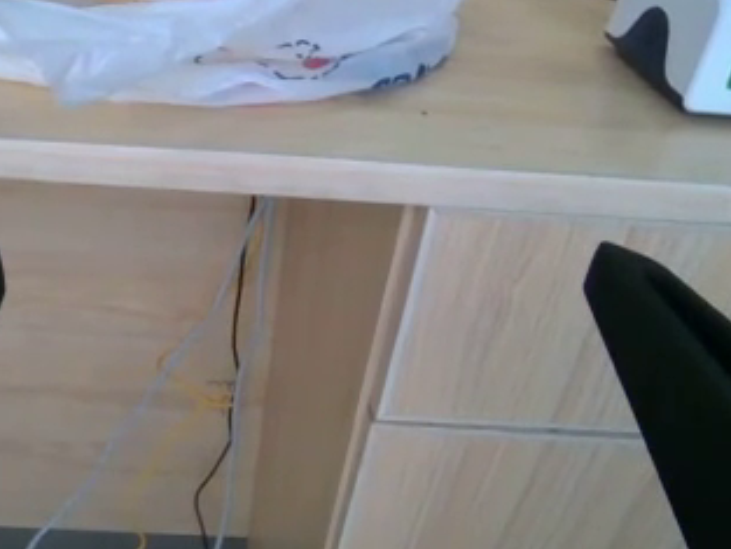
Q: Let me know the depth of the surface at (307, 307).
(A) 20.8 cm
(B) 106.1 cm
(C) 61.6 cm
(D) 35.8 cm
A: C
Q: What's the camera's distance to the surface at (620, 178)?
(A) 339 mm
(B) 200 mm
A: A
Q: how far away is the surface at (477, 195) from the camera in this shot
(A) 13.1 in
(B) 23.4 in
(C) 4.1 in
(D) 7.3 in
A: A
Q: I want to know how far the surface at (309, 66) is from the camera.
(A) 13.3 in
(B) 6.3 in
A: A
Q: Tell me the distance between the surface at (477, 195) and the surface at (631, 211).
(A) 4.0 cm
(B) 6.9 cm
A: B
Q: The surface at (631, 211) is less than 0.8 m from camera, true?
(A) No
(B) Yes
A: B
